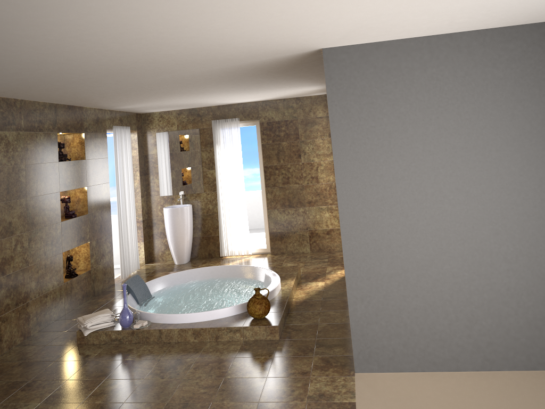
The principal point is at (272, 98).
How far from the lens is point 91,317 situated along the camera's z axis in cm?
450

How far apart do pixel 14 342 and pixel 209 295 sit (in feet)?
6.57

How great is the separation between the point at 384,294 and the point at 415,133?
124 cm

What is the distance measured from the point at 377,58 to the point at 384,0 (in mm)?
1135

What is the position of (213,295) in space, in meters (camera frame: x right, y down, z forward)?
(-0.69, 2.30, 5.38)

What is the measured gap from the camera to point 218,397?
10.8ft

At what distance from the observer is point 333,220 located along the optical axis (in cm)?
731

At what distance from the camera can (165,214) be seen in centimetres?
735

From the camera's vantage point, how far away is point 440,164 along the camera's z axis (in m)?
3.50

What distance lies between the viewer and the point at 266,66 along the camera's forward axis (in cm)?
433

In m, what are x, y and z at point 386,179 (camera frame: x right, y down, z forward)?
(0.88, 0.63, 3.55)

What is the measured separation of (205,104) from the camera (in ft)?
24.4

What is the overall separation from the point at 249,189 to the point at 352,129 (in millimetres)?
19764

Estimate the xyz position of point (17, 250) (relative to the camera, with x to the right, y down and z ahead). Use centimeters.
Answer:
(-263, 157, 475)

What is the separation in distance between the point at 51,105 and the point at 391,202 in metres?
4.17

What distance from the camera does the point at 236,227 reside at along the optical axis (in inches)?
296

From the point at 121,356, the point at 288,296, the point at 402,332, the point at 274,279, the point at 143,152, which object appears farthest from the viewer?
the point at 143,152

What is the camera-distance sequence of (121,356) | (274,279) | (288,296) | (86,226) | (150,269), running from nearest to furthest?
(121,356), (288,296), (274,279), (86,226), (150,269)

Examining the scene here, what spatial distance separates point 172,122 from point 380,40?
16.6 ft

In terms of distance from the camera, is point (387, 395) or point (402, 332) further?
point (402, 332)

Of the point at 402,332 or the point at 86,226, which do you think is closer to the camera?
the point at 402,332

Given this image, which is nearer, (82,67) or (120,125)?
(82,67)

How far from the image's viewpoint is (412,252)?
137 inches
